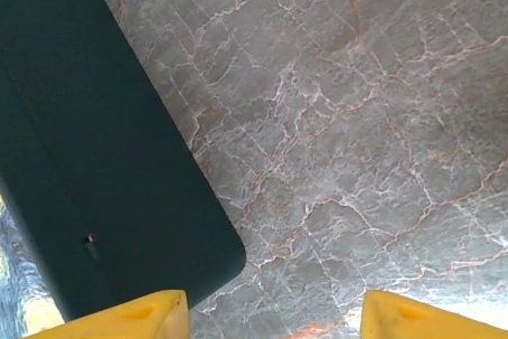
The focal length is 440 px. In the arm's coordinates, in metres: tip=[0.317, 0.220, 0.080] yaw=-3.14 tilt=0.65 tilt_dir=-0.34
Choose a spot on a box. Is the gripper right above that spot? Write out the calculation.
Box: pixel (36, 105)
Going straight down, the gripper lands at: (387, 216)
Offset right in the picture: about -0.100 m
Offset up in the picture: about 0.035 m
Picture right, in the arm's axes = (cos(yaw), sin(yaw)) = (cos(-3.14), sin(-3.14)) = (-1.000, -0.002)
Picture up, in the arm's axes = (-sin(yaw), cos(yaw)) = (0.002, -1.000)
Move = offset right * picture right + offset up * picture up = -0.100 * (-1.000, -0.002) + 0.035 * (0.002, -1.000) = (0.100, -0.035) m
Goal = tip + move = (0.317, 0.220) + (0.100, -0.035) = (0.417, 0.185) m
Distance to move = sqrt(0.100^2 + (-0.035)^2) = 0.106 m
Lined up (within 0.02 m)? 0.106 >= 0.02, so no
